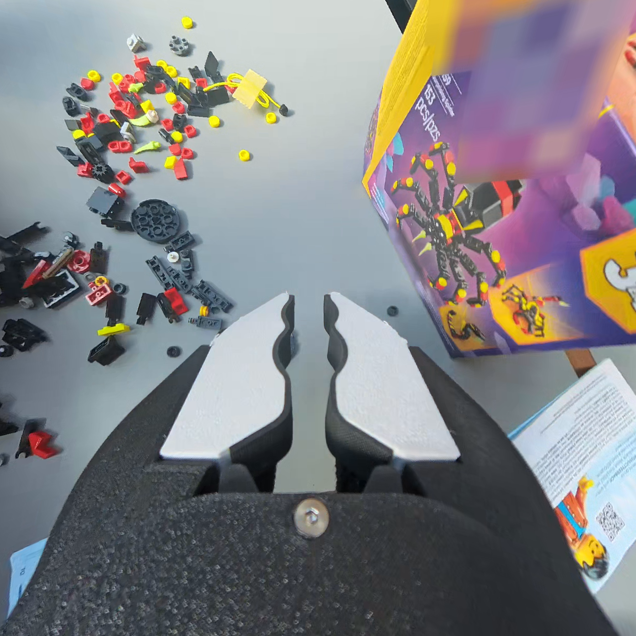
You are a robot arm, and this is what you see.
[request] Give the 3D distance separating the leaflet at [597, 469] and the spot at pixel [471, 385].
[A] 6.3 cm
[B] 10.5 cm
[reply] B
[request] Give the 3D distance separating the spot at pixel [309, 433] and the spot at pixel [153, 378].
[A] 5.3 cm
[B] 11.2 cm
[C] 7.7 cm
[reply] B
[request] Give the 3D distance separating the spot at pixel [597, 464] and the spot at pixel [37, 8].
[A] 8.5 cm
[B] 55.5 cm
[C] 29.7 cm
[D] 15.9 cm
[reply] B
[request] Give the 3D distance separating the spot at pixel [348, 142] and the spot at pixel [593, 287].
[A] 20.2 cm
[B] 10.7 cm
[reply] A
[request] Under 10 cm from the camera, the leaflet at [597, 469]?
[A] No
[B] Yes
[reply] A
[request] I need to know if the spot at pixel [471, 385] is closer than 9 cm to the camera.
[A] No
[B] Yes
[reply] A
